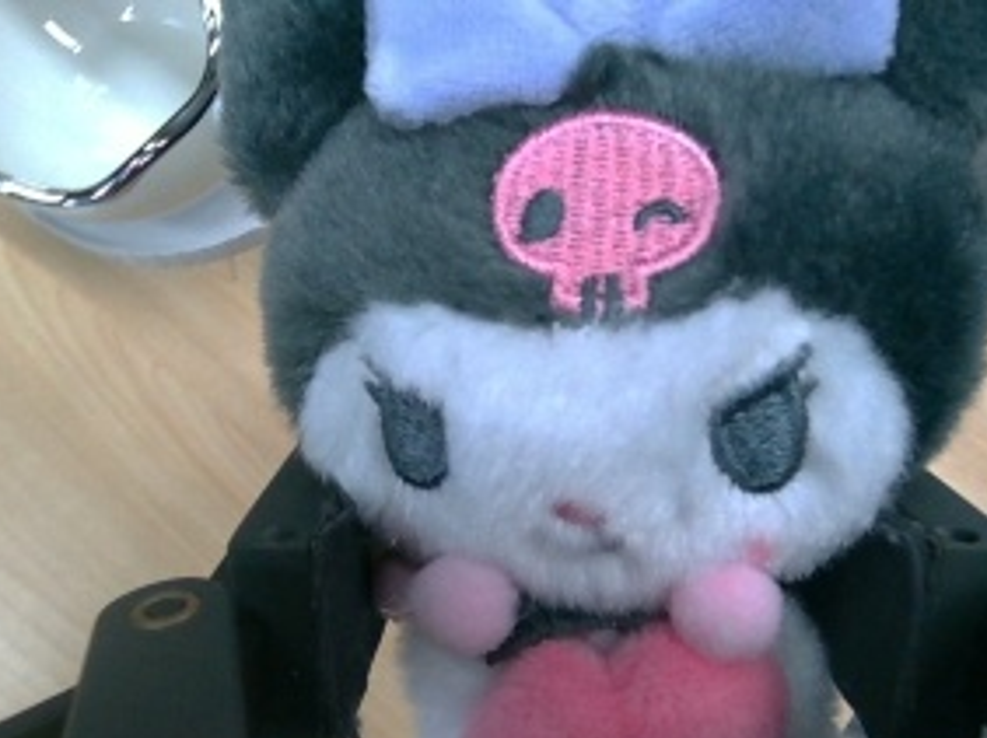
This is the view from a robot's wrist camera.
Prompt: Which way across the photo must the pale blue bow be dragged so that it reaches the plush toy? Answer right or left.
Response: right

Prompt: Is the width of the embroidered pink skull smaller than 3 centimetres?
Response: yes

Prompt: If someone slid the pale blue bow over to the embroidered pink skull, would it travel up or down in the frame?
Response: down

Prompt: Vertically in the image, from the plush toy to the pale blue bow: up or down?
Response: up

